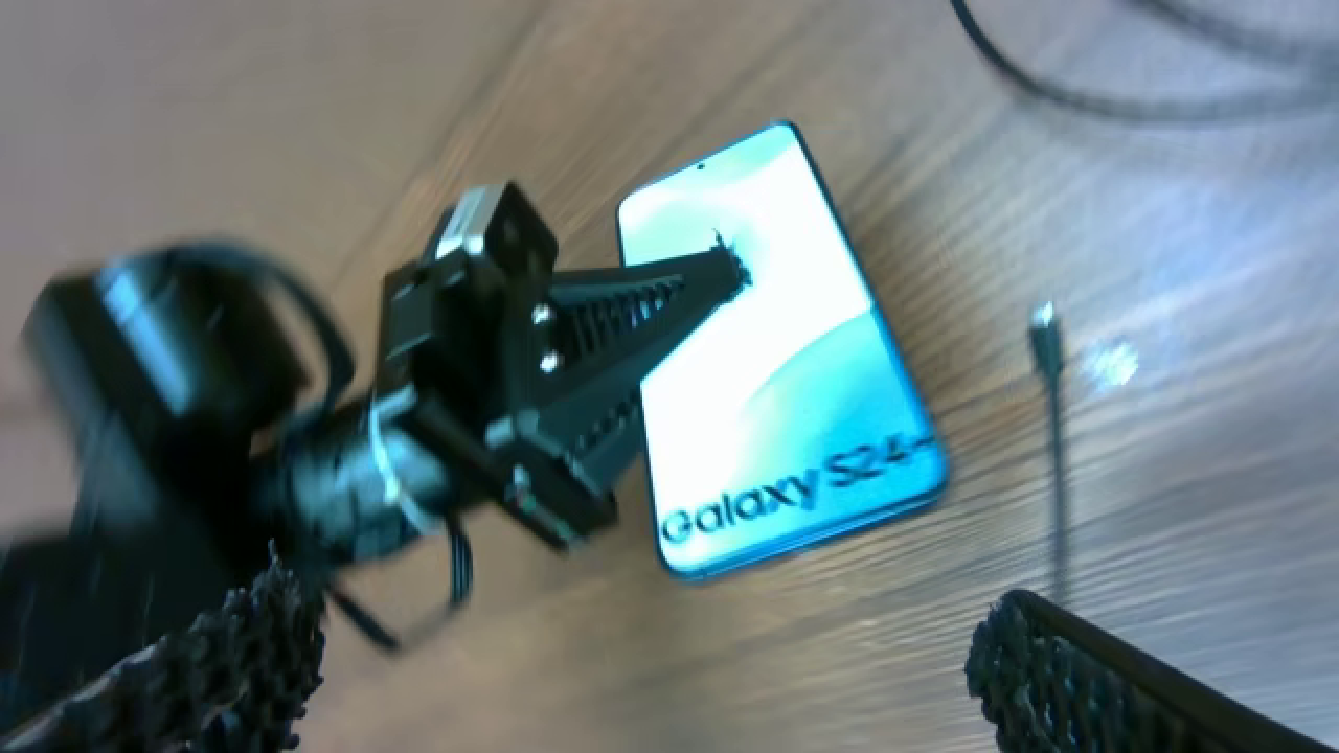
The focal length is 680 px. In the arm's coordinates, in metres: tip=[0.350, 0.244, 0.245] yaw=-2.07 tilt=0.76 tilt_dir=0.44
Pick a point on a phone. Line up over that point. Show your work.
Phone: at (798, 457)
Spot straight below the gripper: (878, 518)
Gap right in the image: about -0.022 m
Gap up in the image: about 0.013 m
Image right, in the arm's axes = (cos(yaw), sin(yaw)) = (cos(-2.07), sin(-2.07)) = (-0.479, -0.878)
Image up, in the arm's axes = (-sin(yaw), cos(yaw)) = (0.878, -0.479)
Move = gap right * image right + gap up * image up = -0.022 * (-0.479, -0.878) + 0.013 * (0.878, -0.479) = (0.022, 0.013) m
Target = tip + move = (0.350, 0.244) + (0.022, 0.013) = (0.372, 0.257) m
Distance to move = sqrt(0.022^2 + 0.013^2) = 0.026 m
Lined up to begin with (within 0.02 m)? 0.026 >= 0.02, so no
